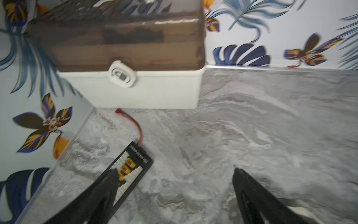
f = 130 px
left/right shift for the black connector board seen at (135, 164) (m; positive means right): -0.085
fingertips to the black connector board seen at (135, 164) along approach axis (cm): 12.0
